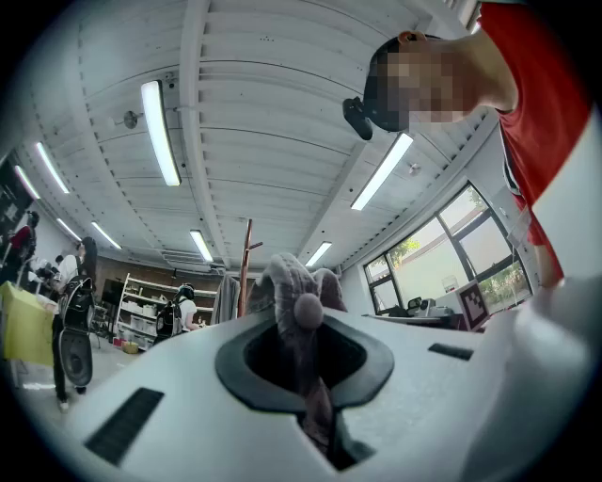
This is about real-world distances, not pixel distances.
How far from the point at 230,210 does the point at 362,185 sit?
2249 millimetres

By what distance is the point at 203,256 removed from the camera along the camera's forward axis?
9.056 feet

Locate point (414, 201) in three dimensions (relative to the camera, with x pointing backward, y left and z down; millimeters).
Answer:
(-2514, -2410, -805)

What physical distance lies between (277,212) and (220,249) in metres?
1.685

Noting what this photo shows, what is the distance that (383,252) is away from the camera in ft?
12.268

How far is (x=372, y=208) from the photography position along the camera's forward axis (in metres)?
2.610

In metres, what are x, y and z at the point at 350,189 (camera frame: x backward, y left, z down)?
(-2.174, -0.797, -0.813)

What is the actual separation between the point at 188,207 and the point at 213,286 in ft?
8.232

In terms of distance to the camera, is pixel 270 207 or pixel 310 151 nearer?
pixel 310 151

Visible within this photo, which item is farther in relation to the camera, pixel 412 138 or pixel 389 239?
pixel 389 239

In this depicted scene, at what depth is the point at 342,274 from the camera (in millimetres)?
4931

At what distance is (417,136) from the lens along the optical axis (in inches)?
54.57

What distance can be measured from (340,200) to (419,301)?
2.505 meters

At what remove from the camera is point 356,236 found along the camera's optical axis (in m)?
3.463

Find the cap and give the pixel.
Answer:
(296, 311)

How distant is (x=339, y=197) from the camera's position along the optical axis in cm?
206.0

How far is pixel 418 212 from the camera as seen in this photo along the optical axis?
8.194ft

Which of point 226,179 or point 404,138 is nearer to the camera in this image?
point 404,138
